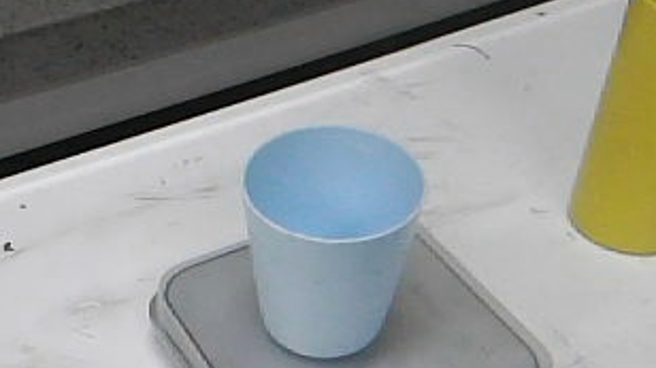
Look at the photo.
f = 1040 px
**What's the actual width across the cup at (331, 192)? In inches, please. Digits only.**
2.5

